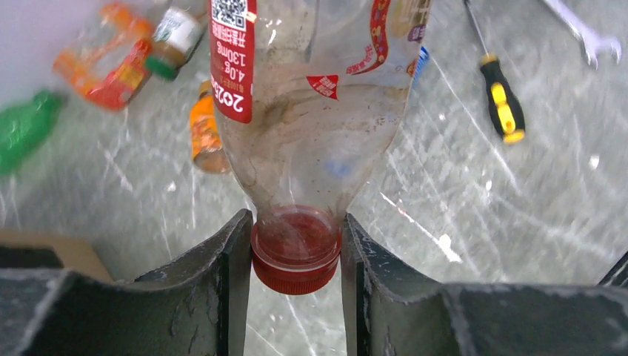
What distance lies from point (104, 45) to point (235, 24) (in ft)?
1.69

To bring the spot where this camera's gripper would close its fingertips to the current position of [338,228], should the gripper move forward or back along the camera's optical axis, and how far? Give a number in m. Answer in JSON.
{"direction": "back", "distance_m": 0.027}

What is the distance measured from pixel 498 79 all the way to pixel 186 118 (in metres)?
0.40

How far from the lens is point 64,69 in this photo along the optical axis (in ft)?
1.43

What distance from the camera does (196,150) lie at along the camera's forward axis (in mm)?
368

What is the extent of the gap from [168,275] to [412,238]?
0.32 meters

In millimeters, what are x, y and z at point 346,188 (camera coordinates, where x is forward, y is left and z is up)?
(108, -11, -3)

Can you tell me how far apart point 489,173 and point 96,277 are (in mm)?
483

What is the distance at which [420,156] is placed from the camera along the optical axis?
37.4 cm

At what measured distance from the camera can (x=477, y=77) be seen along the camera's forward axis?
0.38m

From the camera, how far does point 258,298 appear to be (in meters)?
0.38

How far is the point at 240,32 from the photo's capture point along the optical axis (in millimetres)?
73

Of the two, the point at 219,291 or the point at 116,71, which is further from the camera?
the point at 116,71

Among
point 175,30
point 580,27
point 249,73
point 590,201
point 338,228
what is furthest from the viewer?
point 175,30

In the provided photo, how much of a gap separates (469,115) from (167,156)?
40.0 centimetres

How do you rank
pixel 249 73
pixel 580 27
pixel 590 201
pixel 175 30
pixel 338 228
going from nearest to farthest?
pixel 249 73, pixel 338 228, pixel 590 201, pixel 580 27, pixel 175 30

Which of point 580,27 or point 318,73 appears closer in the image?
point 318,73

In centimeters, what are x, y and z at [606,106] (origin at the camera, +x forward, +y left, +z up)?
(34.2, -31.7, 7.9)

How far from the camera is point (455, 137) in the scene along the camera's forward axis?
0.37 m

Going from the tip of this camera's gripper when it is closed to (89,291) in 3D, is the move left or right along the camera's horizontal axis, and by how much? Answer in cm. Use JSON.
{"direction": "left", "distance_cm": 2.2}

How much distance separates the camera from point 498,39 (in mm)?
384

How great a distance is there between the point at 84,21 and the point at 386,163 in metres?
0.50

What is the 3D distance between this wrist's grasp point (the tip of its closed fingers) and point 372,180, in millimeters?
244

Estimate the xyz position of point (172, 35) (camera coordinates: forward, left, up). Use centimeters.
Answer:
(43.7, 19.4, 19.8)

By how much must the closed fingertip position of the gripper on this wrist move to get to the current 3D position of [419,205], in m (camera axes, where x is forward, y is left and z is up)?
(0.213, -0.127, -0.012)

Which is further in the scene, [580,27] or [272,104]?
[580,27]

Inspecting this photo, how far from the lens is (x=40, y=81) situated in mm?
492
